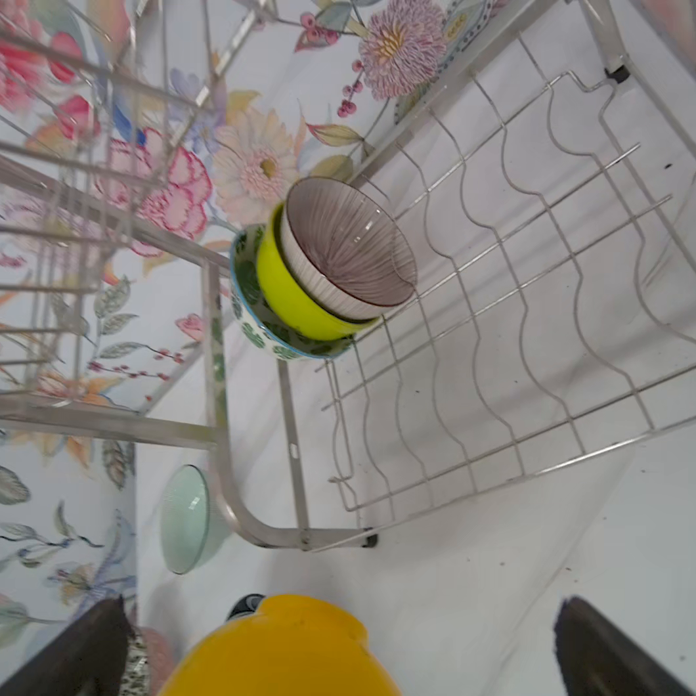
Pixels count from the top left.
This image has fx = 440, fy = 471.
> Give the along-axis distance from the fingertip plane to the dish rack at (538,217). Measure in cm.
~26.1 cm
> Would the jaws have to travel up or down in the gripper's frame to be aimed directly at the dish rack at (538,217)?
up
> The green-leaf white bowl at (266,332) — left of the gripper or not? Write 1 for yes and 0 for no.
1
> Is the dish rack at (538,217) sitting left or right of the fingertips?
right
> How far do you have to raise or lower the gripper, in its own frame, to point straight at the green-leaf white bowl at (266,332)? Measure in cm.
down 3.3 cm
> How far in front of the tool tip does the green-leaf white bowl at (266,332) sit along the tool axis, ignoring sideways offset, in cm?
~24.2 cm
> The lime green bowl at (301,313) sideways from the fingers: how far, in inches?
left 0.8 in
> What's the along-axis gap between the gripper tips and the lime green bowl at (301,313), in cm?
~24.1 cm
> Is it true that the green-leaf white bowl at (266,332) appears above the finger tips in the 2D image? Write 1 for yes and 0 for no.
1
